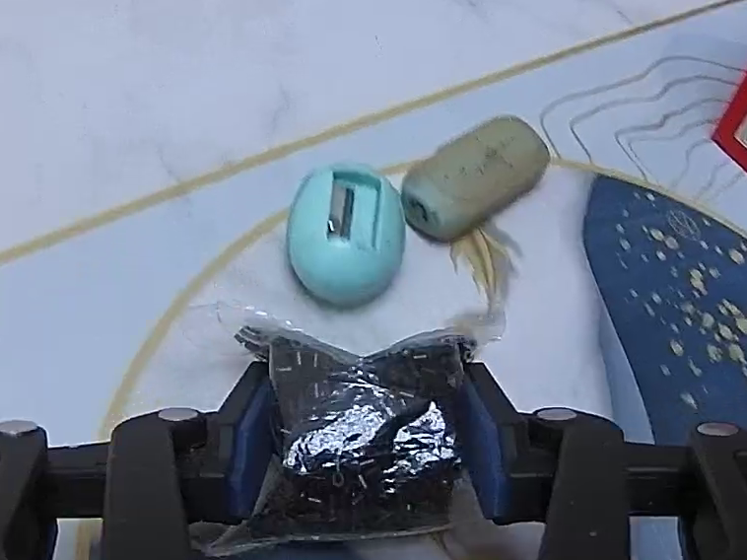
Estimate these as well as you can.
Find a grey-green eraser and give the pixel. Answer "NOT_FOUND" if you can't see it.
x=479, y=178
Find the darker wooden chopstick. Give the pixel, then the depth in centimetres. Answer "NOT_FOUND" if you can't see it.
NOT_FOUND
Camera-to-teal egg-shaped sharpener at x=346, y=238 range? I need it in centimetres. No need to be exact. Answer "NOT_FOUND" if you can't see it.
About 19 cm
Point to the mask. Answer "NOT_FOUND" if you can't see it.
NOT_FOUND
